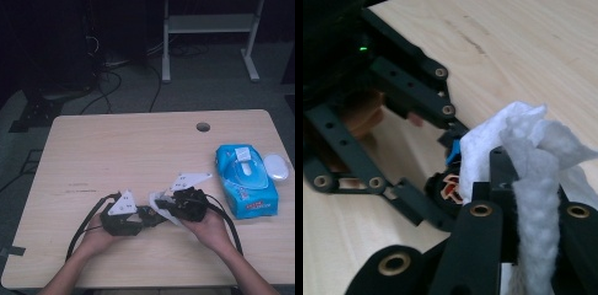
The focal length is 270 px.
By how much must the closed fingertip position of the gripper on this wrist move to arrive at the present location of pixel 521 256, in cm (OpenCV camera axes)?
(-0.6, 2.0, -4.3)

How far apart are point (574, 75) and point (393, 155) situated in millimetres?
179

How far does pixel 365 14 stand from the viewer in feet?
0.470

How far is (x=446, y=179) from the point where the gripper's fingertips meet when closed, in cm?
3.8

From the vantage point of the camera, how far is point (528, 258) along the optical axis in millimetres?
64

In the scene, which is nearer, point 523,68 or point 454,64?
point 523,68

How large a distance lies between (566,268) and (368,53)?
130mm

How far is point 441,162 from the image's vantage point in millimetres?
209

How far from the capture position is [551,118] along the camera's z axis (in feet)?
0.702

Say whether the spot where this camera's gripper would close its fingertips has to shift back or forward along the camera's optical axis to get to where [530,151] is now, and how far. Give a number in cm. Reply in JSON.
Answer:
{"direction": "back", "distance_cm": 3.1}

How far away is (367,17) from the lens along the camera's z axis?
14.3cm

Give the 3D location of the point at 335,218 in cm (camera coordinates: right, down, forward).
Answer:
(-7.9, 5.0, 19.9)

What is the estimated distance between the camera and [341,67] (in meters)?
0.135

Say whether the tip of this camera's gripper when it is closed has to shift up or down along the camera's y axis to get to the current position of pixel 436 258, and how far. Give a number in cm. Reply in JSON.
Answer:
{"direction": "down", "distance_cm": 1.8}

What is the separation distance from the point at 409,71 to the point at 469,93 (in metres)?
0.103

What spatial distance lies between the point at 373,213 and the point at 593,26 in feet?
0.965

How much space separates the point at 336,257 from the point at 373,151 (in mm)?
83

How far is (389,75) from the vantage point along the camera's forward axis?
14.2cm

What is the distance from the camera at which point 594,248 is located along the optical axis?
0.053m

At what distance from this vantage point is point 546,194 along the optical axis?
2.68 inches

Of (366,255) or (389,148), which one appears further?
(389,148)

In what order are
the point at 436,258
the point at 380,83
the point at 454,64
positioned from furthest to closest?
the point at 454,64 > the point at 380,83 > the point at 436,258

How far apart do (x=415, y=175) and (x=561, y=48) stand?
0.199 meters

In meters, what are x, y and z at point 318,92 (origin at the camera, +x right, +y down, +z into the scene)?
(-0.060, -0.025, 0.132)

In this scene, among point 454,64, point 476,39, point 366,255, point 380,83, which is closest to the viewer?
point 380,83

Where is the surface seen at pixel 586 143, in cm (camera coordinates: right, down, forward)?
(10.4, -0.3, 19.3)

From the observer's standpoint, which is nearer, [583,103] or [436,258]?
[436,258]
